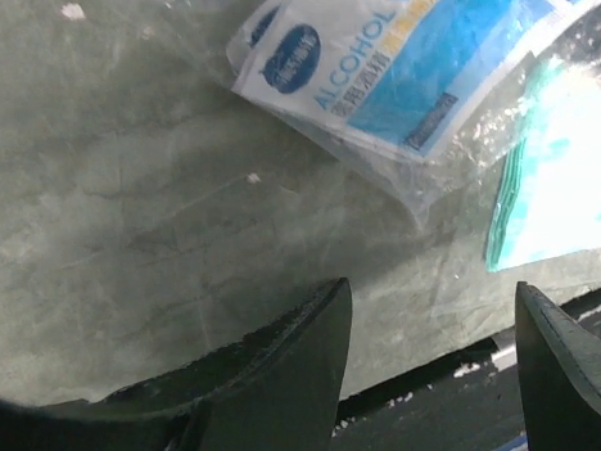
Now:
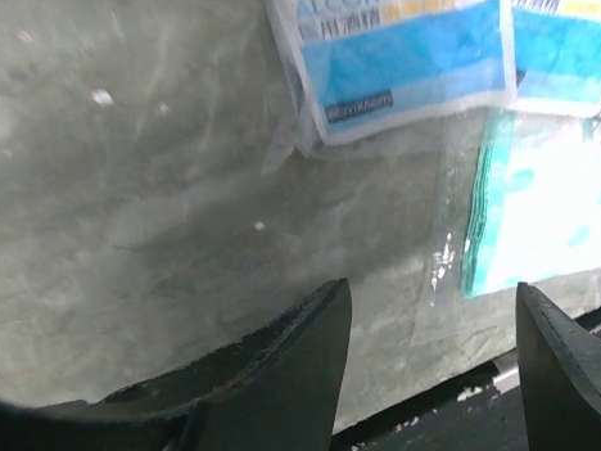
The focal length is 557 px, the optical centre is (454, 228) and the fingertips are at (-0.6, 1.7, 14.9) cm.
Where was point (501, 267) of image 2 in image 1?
[528, 239]
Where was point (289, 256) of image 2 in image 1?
[285, 213]
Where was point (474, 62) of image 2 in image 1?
[503, 11]
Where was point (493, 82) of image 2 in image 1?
[535, 12]
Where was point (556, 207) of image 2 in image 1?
[587, 179]
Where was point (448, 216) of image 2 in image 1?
[481, 183]
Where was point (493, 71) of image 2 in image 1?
[529, 2]
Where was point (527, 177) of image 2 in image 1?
[562, 147]
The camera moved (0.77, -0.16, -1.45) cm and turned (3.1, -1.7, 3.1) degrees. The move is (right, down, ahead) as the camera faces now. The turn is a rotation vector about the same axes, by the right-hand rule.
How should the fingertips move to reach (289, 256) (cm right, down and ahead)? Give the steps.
Match in image 1: (285, 213)
Lens distortion: small
Without the rotation = (285, 213) rotated by (-3.1, 1.7, -3.1) degrees = (303, 252)
Parallax in x = 303 − 289 = 14 px
Pixels from centre = 303 − 454 = -151 px
Depth = (focal length × move right − pixels from centre × move ahead) / parallax = (557 × 0.77 − (-151) × (-1.45)) / 14 = (428.89 − 218.95) / 14 = 209.94 / 14 = 15.0 cm
Right of the camera = (x − centre x) × depth / focal length = (289 − 454) × 15.0 / 557 = -4.4 cm
Down from the camera = (y − centre y) × depth / focal length = (256 − 228) × 15.0 / 557 = 0.8 cm
From the fingertips = (right, down, depth) − fingertips = (-4.4, 0.8, 15.0) − (-0.6, 1.7, 14.9) = (-3.8, -0.9, 0.1) cm
Between the fingers? maybe
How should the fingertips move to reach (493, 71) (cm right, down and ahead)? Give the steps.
Match in image 1: (529, 2)
Lens distortion: small
Without the rotation = (529, 2) rotated by (-3.1, 1.7, -3.1) degrees = (533, 31)
Parallax in x = 533 − 493 = 40 px
Pixels from centre = 533 − 454 = 79 px
Depth = (focal length × move right − pixels from centre × move ahead) / parallax = (557 × 0.77 − 79 × (-1.45)) / 40 = (428.89 − (-114.55)) / 40 = 543.44 / 40 = 13.6 cm
Right of the camera = (x − centre x) × depth / focal length = (493 − 454) × 13.6 / 557 = 1.0 cm
Down from the camera = (y − centre y) × depth / focal length = (71 − 228) × 13.6 / 557 = -3.8 cm
From the fingertips = (right, down, depth) − fingertips = (1.0, -3.8, 13.6) − (-0.6, 1.7, 14.9) = (1.6, -5.5, -1.3) cm
Between the fingers? no
